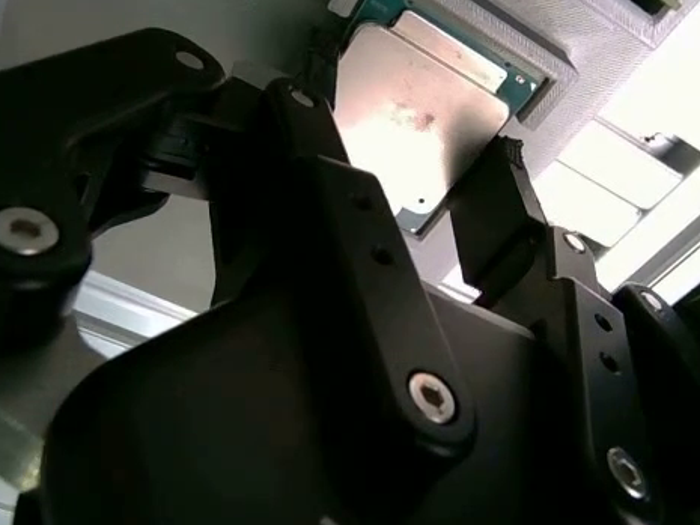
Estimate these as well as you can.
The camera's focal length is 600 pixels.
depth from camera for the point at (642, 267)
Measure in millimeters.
195 millimeters

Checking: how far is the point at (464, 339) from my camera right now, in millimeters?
91 millimeters

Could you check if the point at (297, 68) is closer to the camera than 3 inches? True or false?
False

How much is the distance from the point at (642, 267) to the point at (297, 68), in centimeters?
12.9 centimeters

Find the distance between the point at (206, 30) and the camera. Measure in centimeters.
14.2 centimeters

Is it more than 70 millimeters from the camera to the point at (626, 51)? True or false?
True

